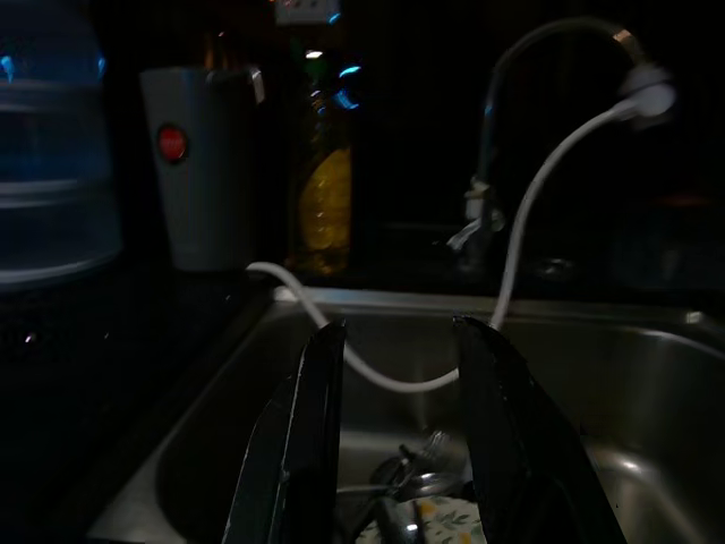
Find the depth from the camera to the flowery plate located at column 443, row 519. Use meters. Around 0.462 meters.
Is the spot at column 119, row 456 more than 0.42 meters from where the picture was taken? no
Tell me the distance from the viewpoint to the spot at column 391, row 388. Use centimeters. I'd say 53.8 centimeters.
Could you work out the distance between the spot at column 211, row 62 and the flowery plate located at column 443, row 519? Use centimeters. Around 62.3 centimeters, point to point.
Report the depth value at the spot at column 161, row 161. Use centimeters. I'd say 54.3 centimeters.
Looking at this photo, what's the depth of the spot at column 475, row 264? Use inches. Its depth is about 23.3 inches.
